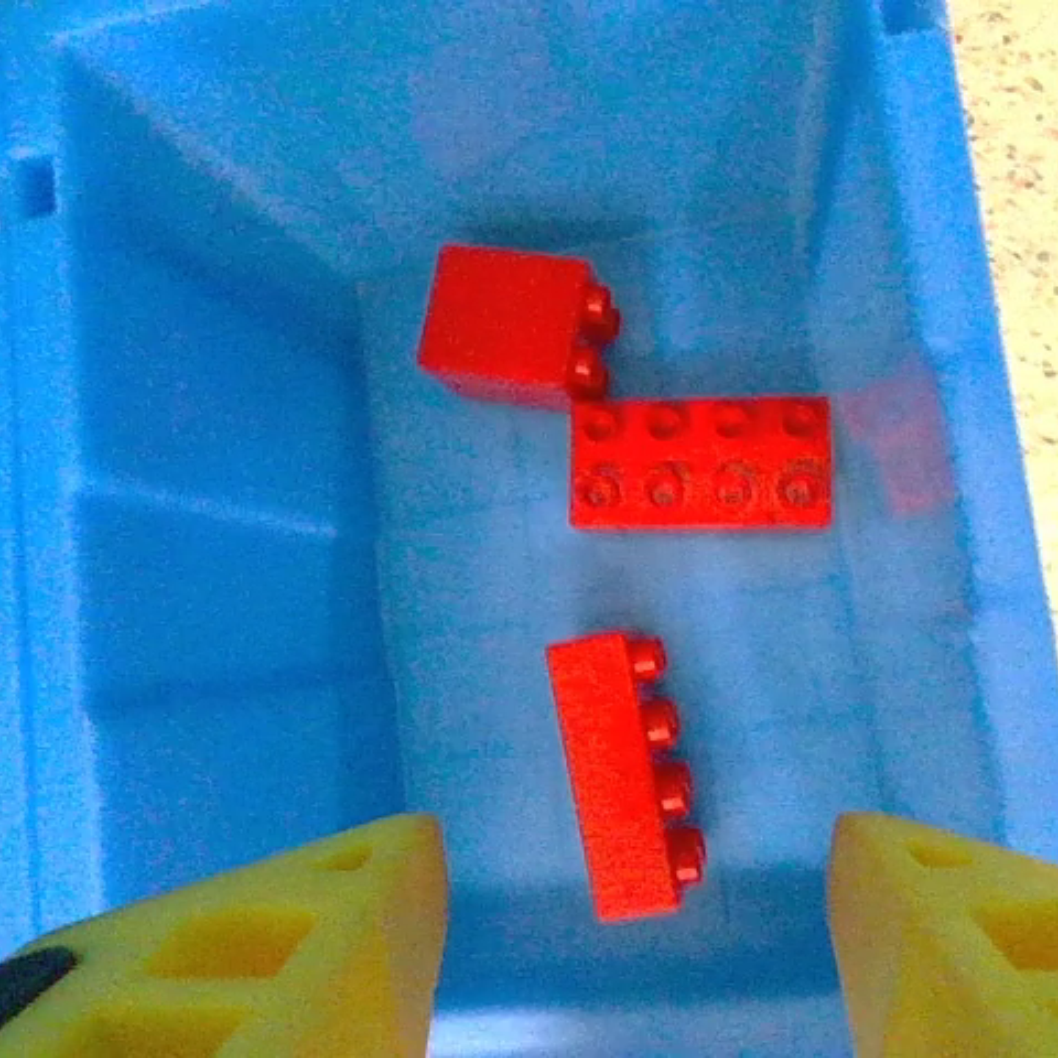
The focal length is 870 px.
| the blocky brick at (655, 463) width across | 1.2 inches |
| the blocky brick at (655, 463) long side | 2.5 inches |
| the blue tray depth estimate | 7.4 inches |
